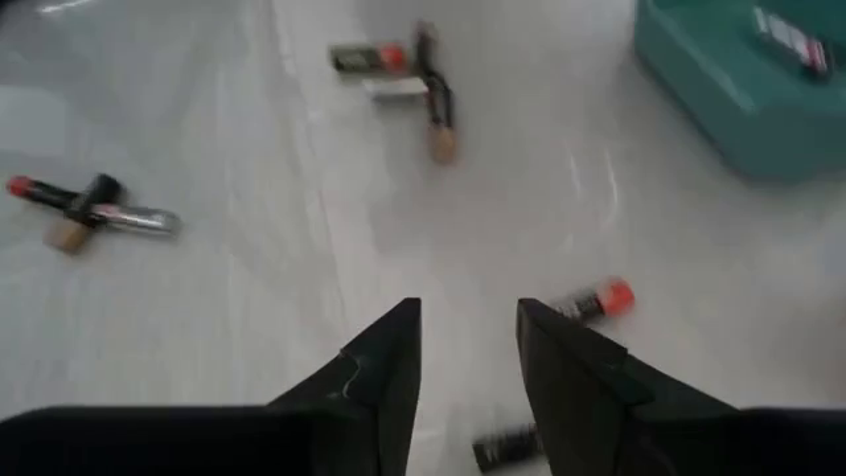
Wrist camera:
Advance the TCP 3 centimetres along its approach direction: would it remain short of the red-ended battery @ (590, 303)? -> yes
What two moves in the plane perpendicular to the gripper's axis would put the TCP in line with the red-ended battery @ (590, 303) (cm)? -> right by 5.9 / down by 3.4
